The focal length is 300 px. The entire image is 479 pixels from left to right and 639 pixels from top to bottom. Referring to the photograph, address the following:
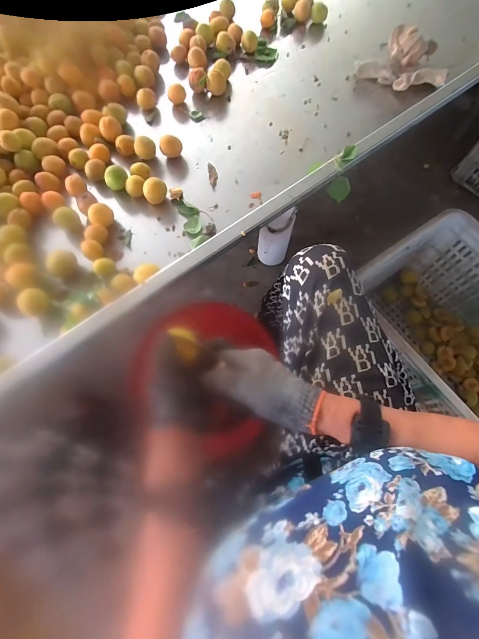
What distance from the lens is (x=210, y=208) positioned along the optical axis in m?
0.563

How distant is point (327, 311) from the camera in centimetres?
42.2

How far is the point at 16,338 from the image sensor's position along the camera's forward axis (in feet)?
1.766

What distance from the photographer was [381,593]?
0.606 feet

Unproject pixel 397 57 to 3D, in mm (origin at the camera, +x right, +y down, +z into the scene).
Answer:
(330, -547, 635)

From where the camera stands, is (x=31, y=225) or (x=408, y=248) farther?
(x=408, y=248)

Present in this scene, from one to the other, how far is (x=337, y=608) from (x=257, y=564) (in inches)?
2.54

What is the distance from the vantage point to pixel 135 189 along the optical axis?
55.4cm

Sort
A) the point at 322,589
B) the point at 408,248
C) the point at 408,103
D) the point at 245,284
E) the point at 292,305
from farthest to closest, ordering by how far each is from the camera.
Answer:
the point at 245,284
the point at 408,248
the point at 408,103
the point at 292,305
the point at 322,589

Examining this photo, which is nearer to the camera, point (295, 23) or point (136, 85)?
point (136, 85)

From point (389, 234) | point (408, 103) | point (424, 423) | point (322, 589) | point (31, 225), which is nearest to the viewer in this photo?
point (322, 589)

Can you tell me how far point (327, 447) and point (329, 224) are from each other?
2.444 feet

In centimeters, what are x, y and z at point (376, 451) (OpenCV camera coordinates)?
(13.2, 12.7, 29.2)

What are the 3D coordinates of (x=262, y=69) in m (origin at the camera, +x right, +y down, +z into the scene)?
(0.052, -0.574, 0.698)

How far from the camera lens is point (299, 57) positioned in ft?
2.339

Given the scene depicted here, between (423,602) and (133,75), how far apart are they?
35.58 inches

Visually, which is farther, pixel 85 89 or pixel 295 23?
pixel 295 23

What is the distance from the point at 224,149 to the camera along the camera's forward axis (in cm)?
60.6

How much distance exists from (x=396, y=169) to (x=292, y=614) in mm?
1192

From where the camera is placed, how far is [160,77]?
0.709 m

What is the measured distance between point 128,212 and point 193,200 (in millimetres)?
130

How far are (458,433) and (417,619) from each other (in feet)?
0.627

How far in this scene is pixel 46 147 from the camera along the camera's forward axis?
0.591m
